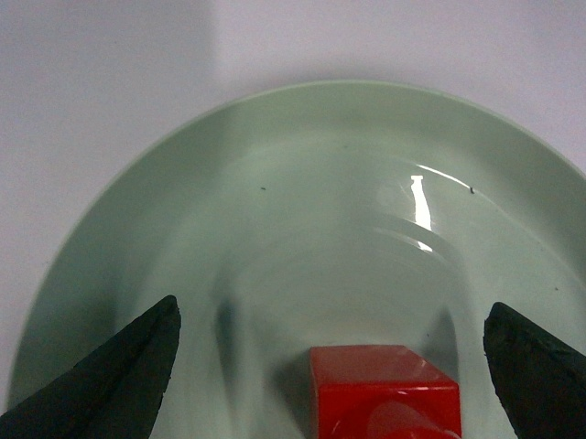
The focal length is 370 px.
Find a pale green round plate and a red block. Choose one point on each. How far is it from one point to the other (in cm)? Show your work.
Pale green round plate: pixel (346, 212), depth ~ 12.2 cm
Red block: pixel (373, 392), depth ~ 8.1 cm
Gap in the image plane ~ 4.2 cm
Depth gap = 12.2 - 8.1 = 4.1 cm
Distance = sqrt(gap in the image plane**2 + depth gap**2) = sqrt(4.2**2 + 4.1**2) = 5.9 cm
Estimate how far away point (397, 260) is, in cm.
12.0
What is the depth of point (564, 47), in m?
0.135
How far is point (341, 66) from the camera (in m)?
0.131
